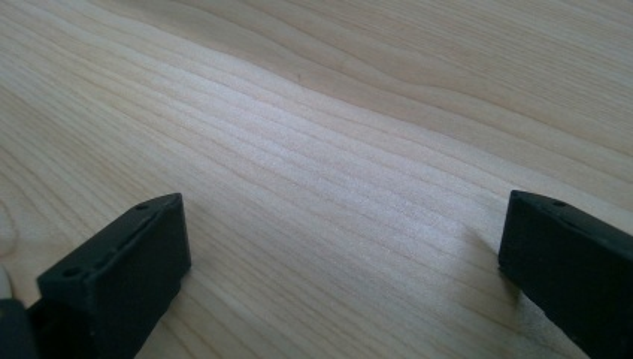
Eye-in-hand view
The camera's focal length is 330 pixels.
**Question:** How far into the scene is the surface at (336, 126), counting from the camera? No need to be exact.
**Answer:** Its depth is about 5 in.

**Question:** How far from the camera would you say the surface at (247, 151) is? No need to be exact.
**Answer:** Depth: 4 in.

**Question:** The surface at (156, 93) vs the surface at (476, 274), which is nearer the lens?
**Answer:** The surface at (476, 274).

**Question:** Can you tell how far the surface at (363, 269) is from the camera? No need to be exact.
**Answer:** Estimated at 4 in.

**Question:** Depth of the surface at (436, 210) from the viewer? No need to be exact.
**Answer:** 4 in or so.

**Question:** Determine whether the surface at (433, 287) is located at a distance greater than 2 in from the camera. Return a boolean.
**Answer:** true

